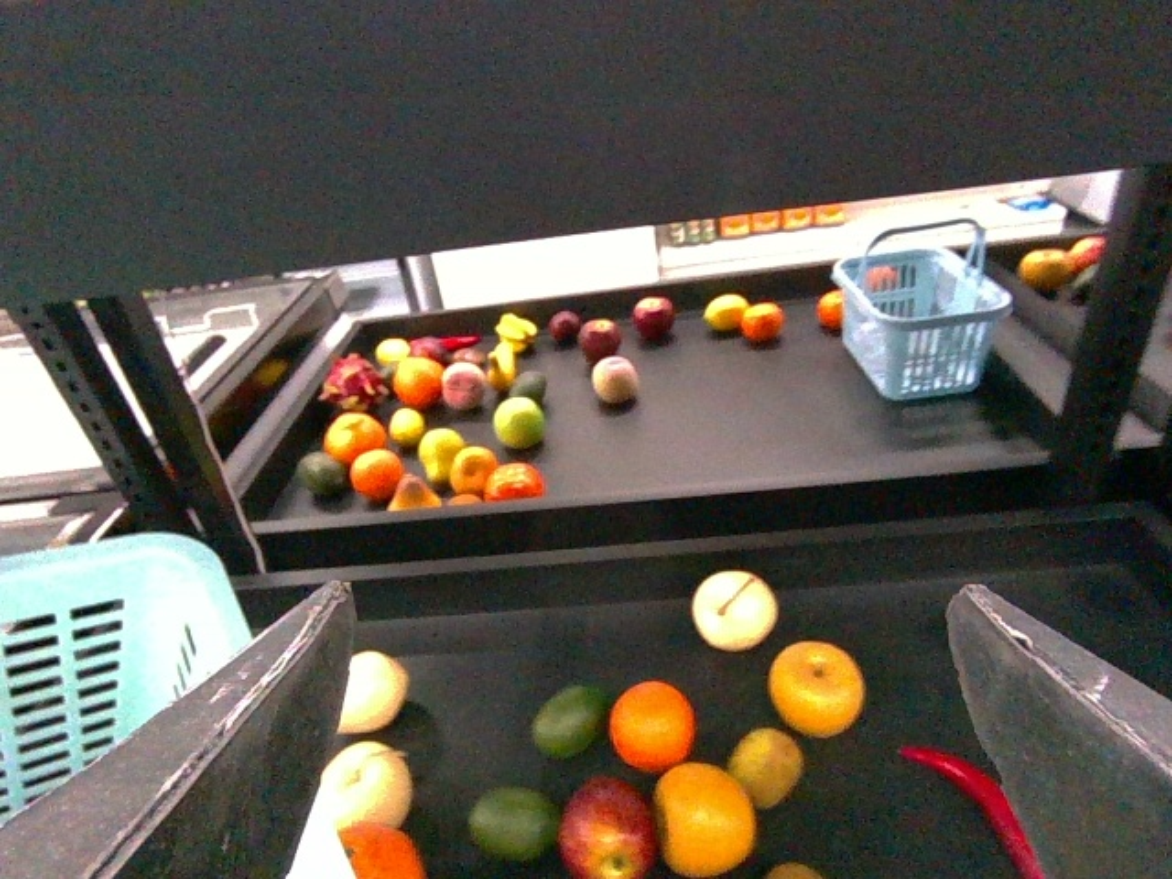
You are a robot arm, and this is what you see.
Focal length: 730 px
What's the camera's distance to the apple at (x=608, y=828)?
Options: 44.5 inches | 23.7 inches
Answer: 23.7 inches
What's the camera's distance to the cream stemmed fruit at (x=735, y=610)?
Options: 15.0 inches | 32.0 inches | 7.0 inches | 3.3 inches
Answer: 32.0 inches
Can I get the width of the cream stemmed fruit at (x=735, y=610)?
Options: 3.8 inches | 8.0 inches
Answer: 3.8 inches
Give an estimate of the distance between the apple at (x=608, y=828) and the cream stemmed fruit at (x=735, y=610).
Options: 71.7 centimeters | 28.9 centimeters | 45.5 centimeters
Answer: 28.9 centimeters
